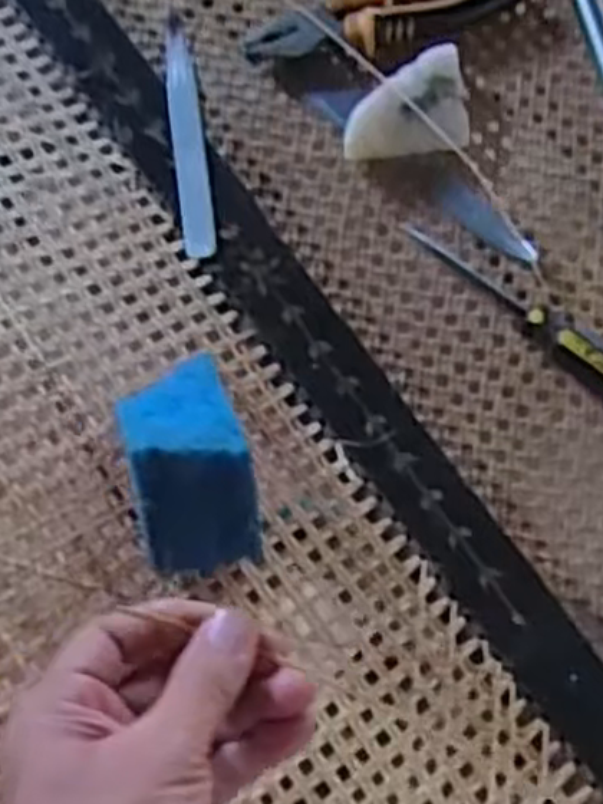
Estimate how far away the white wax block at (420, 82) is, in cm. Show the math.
Edge pixels: (343, 130), (470, 130)
Real span across the view ≈ 7.1 cm
Span in the image = 470 − 343 = 127 px
Focal length ≈ 1040 px
Distance from the camera = focal length × real span ÷ span in the image = 1040 × 7.1 ÷ 127 = 58.1 cm
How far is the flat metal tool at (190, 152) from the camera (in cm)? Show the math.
Edge pixels: (174, 15), (202, 260)
Real span across the view ≈ 13.9 cm
Span in the image = √((202 − 174)² + (260 − 15)²) = 247 px
Distance from the camera = focal length × real span ÷ span in the image = 1040 × 13.9 ÷ 247 = 58.5 cm
